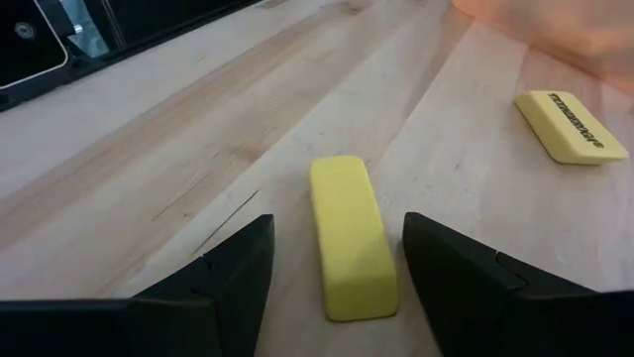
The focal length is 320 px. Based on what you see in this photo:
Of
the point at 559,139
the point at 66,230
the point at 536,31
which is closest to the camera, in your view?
the point at 66,230

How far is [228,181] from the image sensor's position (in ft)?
0.425

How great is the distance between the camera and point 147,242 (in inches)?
4.28

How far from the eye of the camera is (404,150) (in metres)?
0.144

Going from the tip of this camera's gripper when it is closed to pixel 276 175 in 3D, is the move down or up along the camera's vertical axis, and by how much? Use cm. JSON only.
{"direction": "up", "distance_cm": 1.9}

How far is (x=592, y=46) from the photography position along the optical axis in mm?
190

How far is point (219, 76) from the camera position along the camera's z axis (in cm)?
19.5

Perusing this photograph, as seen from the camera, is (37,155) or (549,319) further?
(37,155)

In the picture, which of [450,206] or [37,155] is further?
[37,155]

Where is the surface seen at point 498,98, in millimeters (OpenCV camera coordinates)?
(101, -42, 176)

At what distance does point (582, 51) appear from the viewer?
195 millimetres

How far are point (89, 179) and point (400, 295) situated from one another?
0.418 feet

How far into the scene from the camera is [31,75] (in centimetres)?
17.3

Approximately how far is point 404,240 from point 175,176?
0.093 m

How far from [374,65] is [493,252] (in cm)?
15.7

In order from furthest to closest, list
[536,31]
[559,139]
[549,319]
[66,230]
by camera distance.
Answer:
1. [536,31]
2. [559,139]
3. [66,230]
4. [549,319]

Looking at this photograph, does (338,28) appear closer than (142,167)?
No

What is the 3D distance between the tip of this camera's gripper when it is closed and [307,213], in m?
0.016

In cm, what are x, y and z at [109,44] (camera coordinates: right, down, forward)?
(-14.0, -9.0, 21.8)

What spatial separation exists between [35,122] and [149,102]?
5.4cm

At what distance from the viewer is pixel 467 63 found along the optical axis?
0.207 metres

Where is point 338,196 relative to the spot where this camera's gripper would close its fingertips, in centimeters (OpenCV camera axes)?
(-0.3, -1.1, 0.1)

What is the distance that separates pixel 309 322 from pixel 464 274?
0.143 ft

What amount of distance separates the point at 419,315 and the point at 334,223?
0.036 m

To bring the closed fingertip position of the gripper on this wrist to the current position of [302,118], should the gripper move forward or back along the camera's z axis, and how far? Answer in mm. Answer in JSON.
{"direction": "forward", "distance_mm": 53}

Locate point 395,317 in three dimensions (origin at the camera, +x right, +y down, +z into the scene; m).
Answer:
(0.023, 0.040, 0.090)

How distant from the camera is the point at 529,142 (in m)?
0.148
